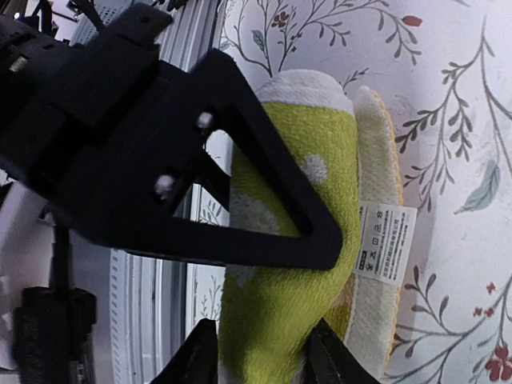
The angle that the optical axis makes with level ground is 48 degrees.
